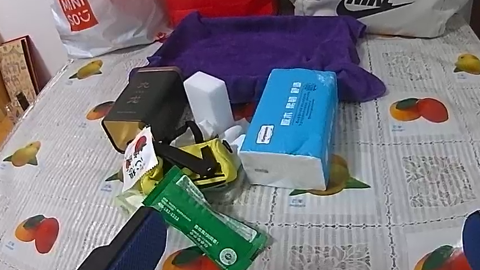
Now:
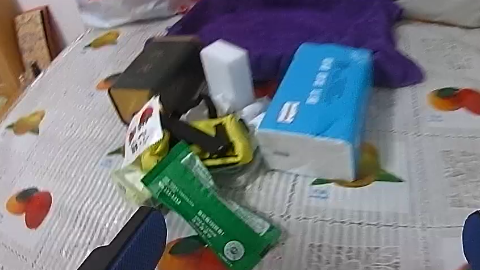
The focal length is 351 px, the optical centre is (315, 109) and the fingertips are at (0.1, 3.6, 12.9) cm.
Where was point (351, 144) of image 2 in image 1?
[322, 158]
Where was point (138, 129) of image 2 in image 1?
[134, 156]
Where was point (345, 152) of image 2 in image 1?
[317, 165]
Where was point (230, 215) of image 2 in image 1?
[223, 227]
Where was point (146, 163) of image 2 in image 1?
[145, 187]
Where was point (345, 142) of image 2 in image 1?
[316, 157]
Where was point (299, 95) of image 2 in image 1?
[274, 117]
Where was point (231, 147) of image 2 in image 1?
[218, 167]
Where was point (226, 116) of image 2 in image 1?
[211, 140]
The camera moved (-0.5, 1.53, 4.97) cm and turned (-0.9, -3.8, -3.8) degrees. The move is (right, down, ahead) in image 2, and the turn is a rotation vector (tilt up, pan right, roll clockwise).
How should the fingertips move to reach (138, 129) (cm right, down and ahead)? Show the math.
Same point in image 1: (134, 156)
Lens distortion: too large to triangulate
Depth by eye ~ 32.7 cm
Right of the camera ~ -18.2 cm
Down from the camera ~ 2.0 cm
From the fingertips = (right, down, depth) - fingertips = (-18.2, 2.0, 32.7) - (0.1, 3.6, 12.9) = (-18.3, -1.6, 19.8) cm
Between the fingers? no
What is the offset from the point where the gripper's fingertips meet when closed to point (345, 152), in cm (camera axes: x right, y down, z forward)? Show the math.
Same point in image 1: (317, 165)
Lens distortion: small
With the camera's turn undone = (317, 165) rotated by (0.9, 3.8, 3.8) degrees = (337, 160)
Shift in x = 337 - 345 = -8 px, too small to triangulate
Depth by eye ~ 30.5 cm
Right of the camera = (x - centre x) * depth / focal length = (345 - 315) * 30.5 / 351 = 2.6 cm
Down from the camera = (y - centre y) * depth / focal length = (152 - 109) * 30.5 / 351 = 3.7 cm
From the fingertips = (right, down, depth) - fingertips = (2.6, 3.7, 30.5) - (0.1, 3.6, 12.9) = (2.5, 0.1, 17.6) cm
Between the fingers? no
